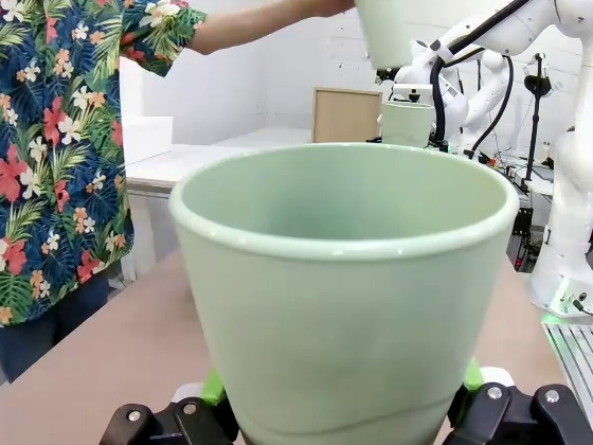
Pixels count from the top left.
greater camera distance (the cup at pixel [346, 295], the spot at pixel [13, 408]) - The spot at pixel [13, 408]
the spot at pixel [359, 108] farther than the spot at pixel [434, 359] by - 2134 millimeters
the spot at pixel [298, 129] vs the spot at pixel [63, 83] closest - The spot at pixel [63, 83]
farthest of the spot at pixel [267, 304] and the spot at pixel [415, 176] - The spot at pixel [415, 176]
